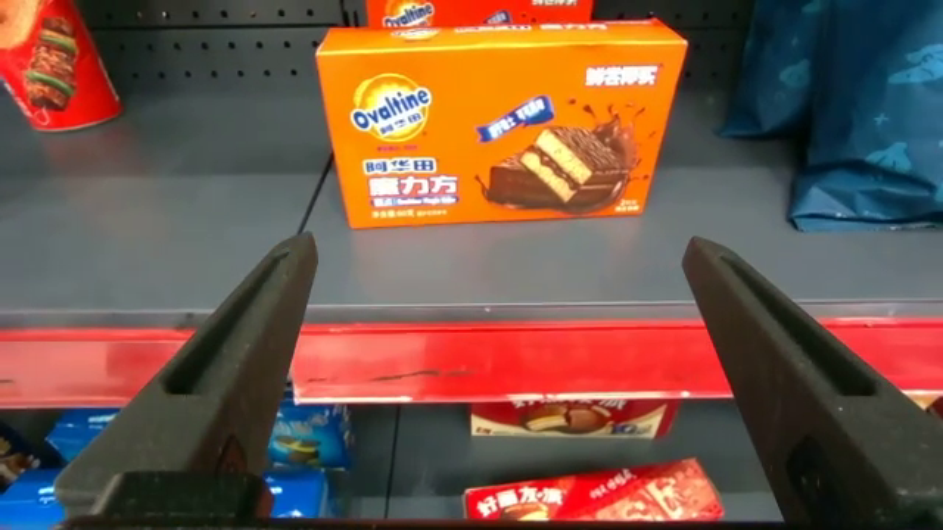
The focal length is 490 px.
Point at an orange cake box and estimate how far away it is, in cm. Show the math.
Location: (495, 119)
Opposite edges: (331, 128), (666, 119)
Size in the image = sqrt((666 - 331)**2 + (128 - 119)**2) = 335 px
True size ~ 17.4 cm
Depth = focal length * true size / size in the image = 490 * 17.4 / 335 = 25.5 cm
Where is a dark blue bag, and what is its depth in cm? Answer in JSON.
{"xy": [870, 184], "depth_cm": 27.1}
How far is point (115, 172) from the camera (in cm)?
34.2
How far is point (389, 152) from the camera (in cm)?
25.6
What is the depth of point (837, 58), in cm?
28.9
